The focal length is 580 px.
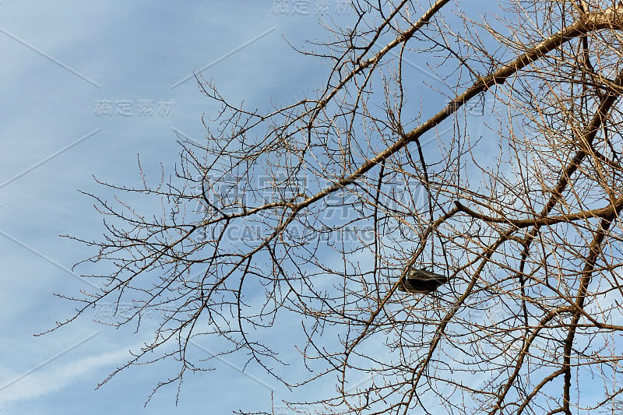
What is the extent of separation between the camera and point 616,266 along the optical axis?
3.49m

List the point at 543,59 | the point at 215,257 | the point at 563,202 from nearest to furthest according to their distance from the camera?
the point at 563,202 → the point at 543,59 → the point at 215,257

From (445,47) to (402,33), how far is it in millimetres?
484

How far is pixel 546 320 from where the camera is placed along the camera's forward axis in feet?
16.5

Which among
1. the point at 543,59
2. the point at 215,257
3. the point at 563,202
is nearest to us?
the point at 563,202

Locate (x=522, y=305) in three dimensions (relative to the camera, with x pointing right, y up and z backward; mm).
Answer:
(2053, -953, -5605)

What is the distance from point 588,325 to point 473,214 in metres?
1.50

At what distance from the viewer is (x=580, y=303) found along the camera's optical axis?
5.91 metres

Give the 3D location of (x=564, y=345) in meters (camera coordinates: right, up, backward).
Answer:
(2.64, -1.44, -6.02)

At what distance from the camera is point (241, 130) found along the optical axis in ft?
20.5

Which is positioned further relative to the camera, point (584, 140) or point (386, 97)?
point (386, 97)

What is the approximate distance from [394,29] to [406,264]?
2.42 m

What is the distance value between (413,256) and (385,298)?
0.47 meters

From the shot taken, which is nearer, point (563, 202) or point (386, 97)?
point (563, 202)

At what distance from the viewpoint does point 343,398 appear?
500 centimetres

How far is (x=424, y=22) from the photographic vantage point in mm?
5691

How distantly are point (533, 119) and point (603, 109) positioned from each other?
2.47 m

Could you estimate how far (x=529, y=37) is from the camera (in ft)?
17.6

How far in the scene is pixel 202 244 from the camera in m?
5.51

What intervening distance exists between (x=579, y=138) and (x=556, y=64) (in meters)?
1.04

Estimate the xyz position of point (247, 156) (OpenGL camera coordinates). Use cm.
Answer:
(-69, 54, -618)

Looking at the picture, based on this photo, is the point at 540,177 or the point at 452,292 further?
the point at 452,292

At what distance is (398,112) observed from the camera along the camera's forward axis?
491 centimetres
